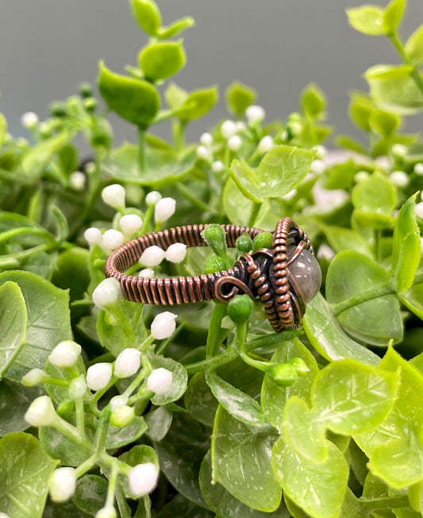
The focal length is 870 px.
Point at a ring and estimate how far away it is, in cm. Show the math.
Location: (248, 274)
Edge pixels: (105, 266), (321, 276)
Size in the image = √((321 - 105)² + (276 - 266)²) = 216 px
Actual size ≈ 2.8 cm
Depth = focal length × actual size / size in the image = 870 × 2.8 / 216 = 11.3 cm
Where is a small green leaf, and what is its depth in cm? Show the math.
Location: (405, 247)
Edge pixels: (402, 293), (413, 194)
Size in the image = √((413 - 402)² + (293 - 194)²) = 100 px
Actual size ≈ 1.3 cm
Depth = focal length × actual size / size in the image = 870 × 1.3 / 100 = 11.3 cm
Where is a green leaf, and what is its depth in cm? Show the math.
Location: (244, 462)
Edge pixels: (217, 408), (269, 512)
Size in the image = √((269 - 217)² + (512 - 408)²) = 116 px
Actual size ≈ 1.4 cm
Depth = focal length × actual size / size in the image = 870 × 1.4 / 116 = 10.5 cm
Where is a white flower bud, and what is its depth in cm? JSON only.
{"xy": [62, 484], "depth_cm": 9.6}
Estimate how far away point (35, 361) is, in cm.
11.4
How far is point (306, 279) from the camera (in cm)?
11.1
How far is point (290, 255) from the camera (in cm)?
11.3
